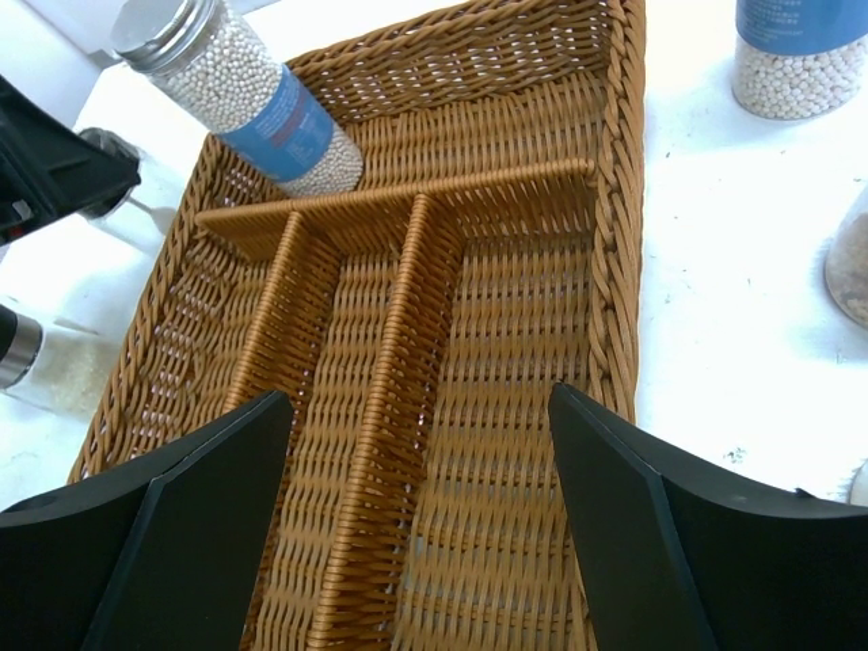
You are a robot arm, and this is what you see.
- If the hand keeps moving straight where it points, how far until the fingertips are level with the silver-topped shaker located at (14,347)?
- 126mm
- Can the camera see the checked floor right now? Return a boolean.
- False
